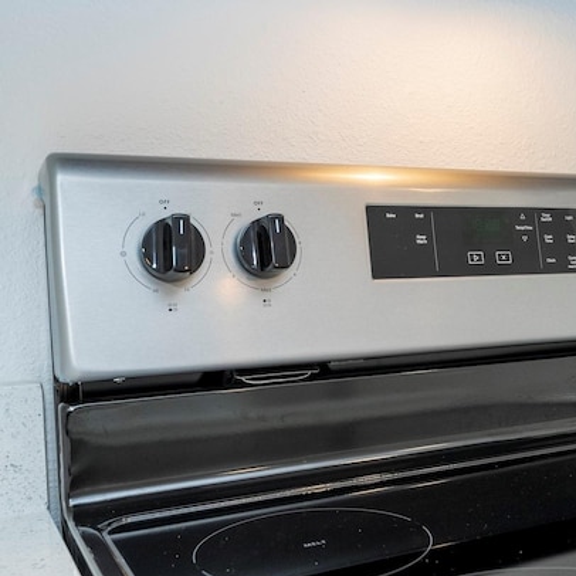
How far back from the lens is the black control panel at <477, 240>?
1.147 metres
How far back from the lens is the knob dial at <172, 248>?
1.004 metres
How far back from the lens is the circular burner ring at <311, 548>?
0.953 metres
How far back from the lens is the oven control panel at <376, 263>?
1.099 metres
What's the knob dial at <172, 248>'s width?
0.049 metres
